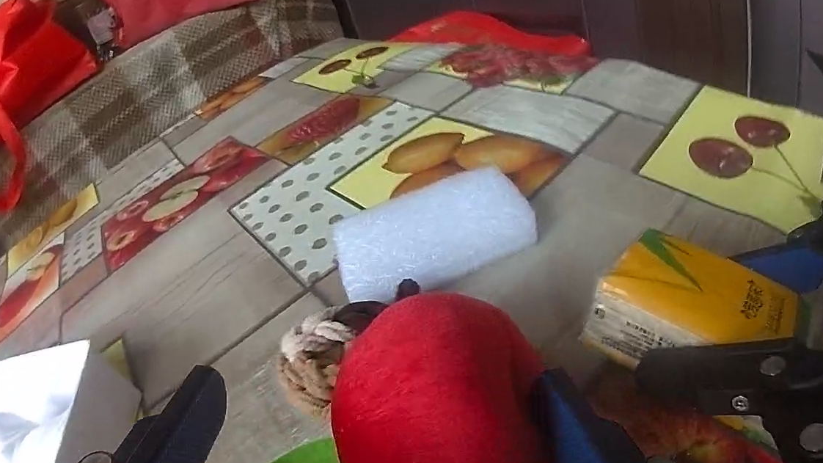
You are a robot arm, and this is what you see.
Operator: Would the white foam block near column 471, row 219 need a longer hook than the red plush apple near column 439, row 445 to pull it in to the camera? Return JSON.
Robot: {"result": "yes"}
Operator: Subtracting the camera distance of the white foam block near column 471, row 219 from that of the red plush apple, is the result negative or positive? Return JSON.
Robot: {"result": "negative"}
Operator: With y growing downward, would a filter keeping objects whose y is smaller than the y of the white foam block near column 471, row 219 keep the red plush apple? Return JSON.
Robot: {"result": "no"}
